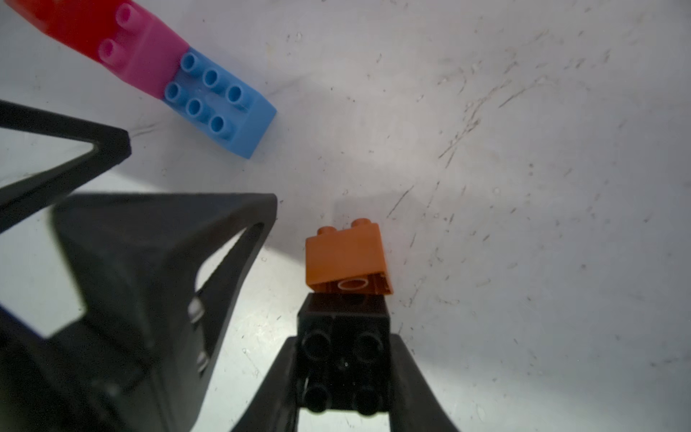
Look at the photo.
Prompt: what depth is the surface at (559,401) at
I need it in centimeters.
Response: 10.7 cm

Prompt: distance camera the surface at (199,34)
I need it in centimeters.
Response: 15.0 cm

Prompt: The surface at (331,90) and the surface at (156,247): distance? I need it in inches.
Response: 4.6 in

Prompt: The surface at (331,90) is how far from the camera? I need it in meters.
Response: 0.133 m

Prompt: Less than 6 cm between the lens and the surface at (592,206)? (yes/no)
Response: no

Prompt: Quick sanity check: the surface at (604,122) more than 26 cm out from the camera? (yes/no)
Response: no

